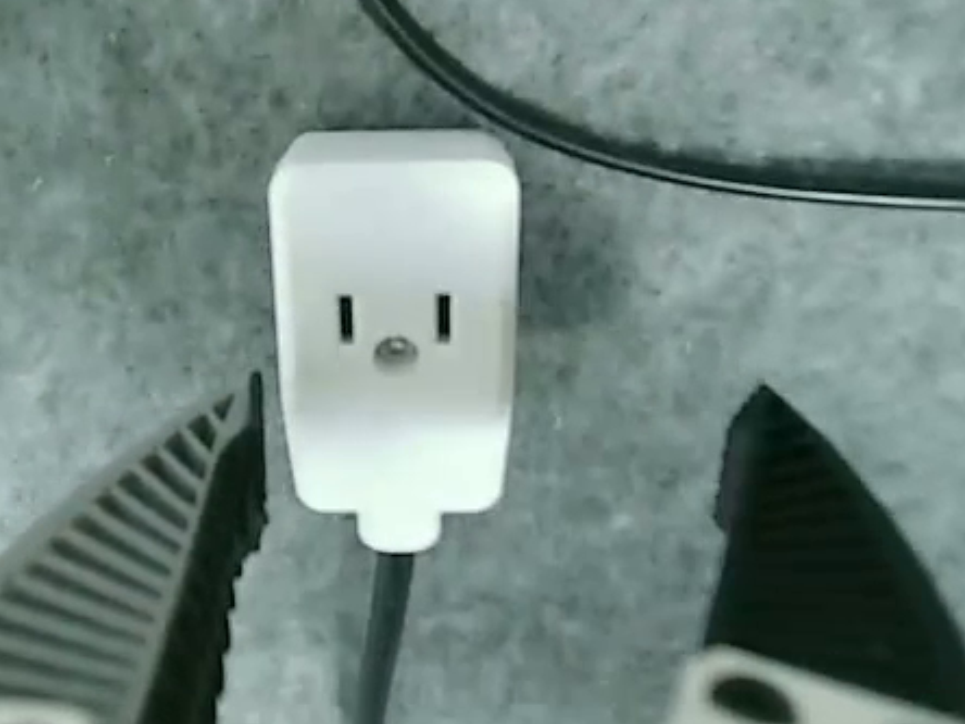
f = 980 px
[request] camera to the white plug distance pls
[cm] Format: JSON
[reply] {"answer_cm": 11.7}
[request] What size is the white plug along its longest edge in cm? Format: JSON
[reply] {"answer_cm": 5.8}
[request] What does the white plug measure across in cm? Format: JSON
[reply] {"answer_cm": 2.9}
